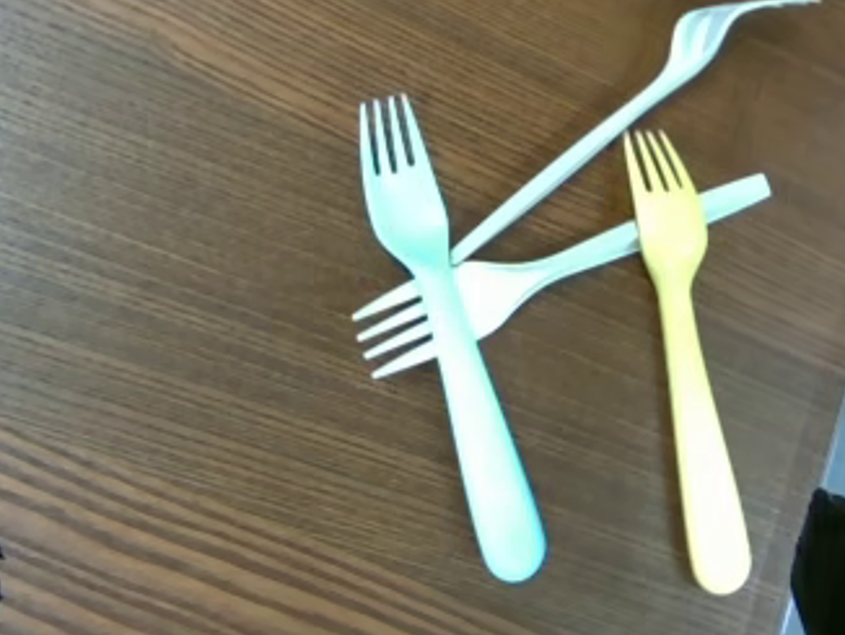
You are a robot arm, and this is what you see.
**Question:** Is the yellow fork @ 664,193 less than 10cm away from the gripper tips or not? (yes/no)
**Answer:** no

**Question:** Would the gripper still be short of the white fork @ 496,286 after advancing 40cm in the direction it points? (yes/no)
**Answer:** no

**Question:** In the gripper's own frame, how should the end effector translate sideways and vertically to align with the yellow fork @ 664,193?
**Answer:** 9.2cm to the right; 4.2cm down

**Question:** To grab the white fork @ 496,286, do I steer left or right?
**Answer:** right

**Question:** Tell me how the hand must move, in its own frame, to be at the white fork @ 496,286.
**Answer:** 3.2cm to the right; 6.2cm down; 16.8cm forward

